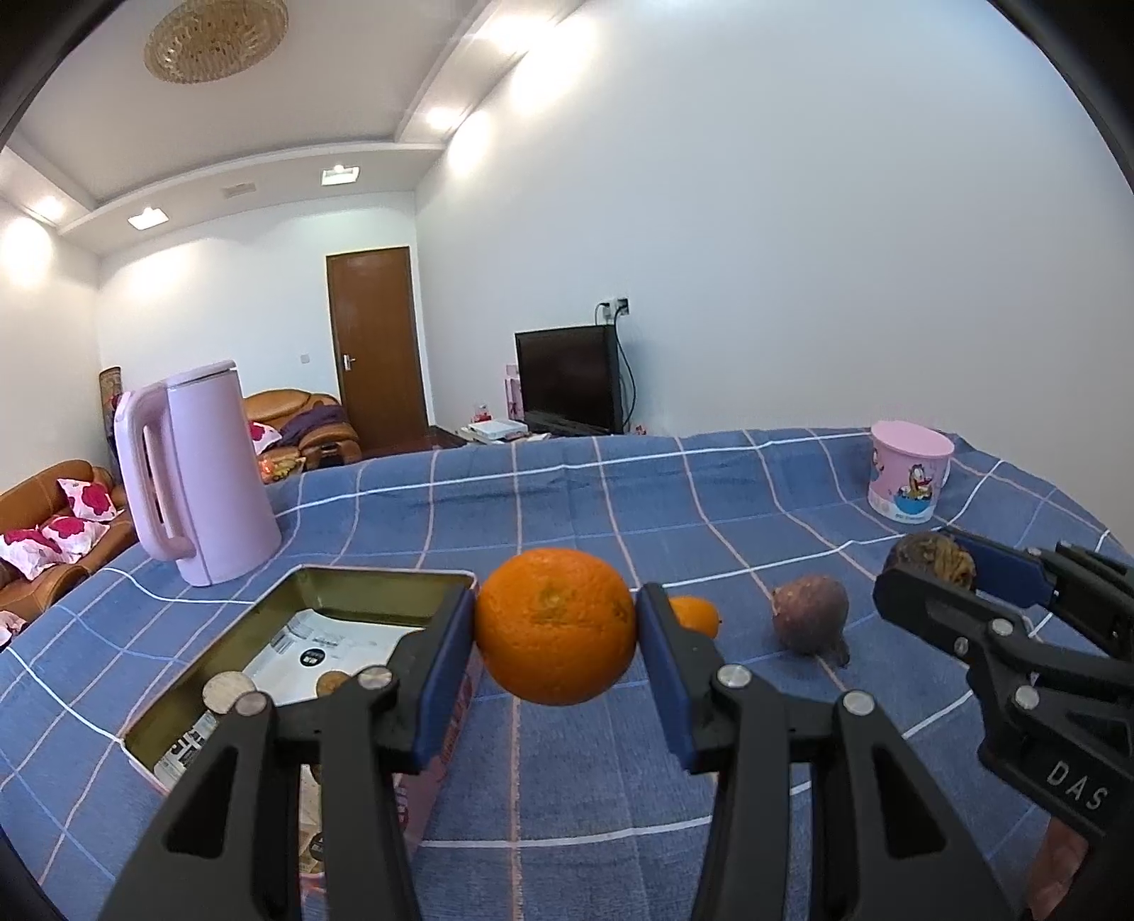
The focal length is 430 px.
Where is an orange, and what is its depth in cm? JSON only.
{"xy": [557, 624], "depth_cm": 10.2}
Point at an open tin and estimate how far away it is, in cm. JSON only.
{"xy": [298, 637], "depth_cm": 25.5}
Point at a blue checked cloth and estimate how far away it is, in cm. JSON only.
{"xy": [638, 511], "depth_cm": 41.6}
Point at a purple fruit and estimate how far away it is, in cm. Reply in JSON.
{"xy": [810, 613], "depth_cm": 20.0}
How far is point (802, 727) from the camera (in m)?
0.063
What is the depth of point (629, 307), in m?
1.653
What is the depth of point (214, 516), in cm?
32.9
